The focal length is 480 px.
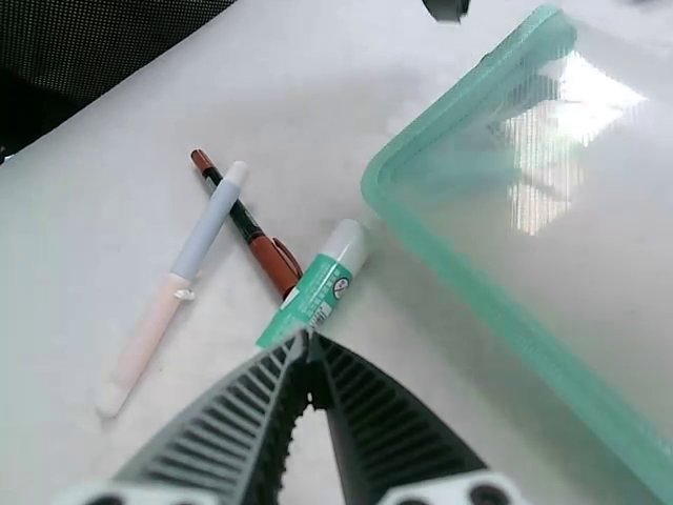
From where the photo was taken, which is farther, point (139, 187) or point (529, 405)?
point (139, 187)

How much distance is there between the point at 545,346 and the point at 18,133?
387 millimetres

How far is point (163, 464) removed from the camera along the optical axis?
0.089 m

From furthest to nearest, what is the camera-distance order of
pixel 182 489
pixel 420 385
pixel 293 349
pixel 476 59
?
pixel 476 59
pixel 420 385
pixel 293 349
pixel 182 489

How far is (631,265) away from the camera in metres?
0.179

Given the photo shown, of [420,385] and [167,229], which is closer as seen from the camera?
[420,385]

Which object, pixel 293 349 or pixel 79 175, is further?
pixel 79 175

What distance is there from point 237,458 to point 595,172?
189mm

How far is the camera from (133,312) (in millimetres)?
239

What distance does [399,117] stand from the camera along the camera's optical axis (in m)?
0.244

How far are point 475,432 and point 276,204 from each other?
0.140m

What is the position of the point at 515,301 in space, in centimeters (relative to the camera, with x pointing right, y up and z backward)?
(7.3, -2.1, -18.4)

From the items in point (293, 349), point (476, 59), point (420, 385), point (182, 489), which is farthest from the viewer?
point (476, 59)

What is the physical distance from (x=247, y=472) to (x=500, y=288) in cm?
13.4

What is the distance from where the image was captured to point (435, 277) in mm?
198

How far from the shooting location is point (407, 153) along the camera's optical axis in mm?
232

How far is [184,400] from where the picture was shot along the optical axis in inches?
8.12

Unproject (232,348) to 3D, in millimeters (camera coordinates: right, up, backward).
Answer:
(-41, -45, -211)

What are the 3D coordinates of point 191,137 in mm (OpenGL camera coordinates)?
(-81, 66, -288)

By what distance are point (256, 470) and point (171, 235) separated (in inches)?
7.41

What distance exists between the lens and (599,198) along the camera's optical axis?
7.76 inches

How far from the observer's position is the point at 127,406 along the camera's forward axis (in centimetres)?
21.4

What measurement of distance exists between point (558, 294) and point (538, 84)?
0.117 m
